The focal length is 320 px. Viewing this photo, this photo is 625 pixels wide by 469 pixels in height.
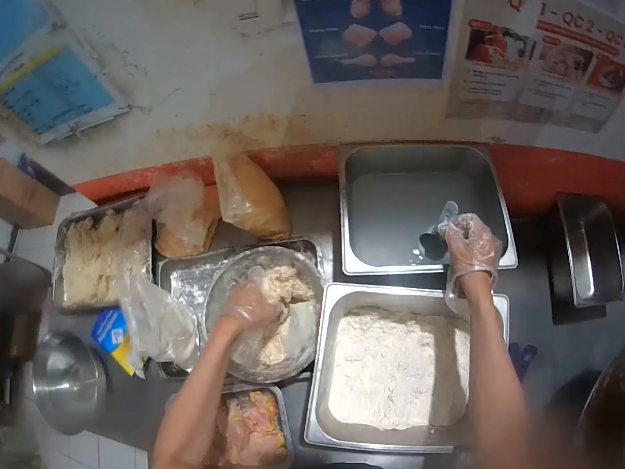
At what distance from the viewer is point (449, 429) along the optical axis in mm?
496

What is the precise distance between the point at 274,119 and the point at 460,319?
52.2cm

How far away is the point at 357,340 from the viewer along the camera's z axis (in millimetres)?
585

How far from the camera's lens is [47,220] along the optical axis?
2129 mm

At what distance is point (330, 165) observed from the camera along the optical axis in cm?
66.3

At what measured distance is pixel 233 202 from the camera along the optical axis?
549 mm

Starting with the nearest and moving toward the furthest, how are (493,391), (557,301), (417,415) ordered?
(493,391)
(417,415)
(557,301)

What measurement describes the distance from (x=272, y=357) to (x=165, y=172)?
1.533ft

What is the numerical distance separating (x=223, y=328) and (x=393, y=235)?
418mm

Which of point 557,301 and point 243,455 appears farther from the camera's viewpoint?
point 557,301

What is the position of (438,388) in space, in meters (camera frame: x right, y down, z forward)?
(0.251, 0.291, 0.534)

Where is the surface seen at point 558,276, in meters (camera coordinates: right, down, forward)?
(0.761, 0.107, 0.758)

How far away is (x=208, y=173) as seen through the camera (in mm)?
649

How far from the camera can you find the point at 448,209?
506 millimetres

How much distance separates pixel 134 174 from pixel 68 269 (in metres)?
0.363

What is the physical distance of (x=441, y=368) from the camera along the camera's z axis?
0.554 meters

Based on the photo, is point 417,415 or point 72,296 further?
point 72,296

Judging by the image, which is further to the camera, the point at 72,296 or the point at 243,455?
the point at 72,296

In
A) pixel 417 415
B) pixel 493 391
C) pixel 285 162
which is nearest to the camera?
pixel 493 391

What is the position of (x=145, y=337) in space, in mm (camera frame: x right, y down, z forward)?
(-253, 154, 419)

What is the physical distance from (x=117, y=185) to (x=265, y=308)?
0.517 metres

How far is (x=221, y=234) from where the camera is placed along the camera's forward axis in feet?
2.410

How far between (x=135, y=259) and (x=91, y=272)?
16.0 centimetres
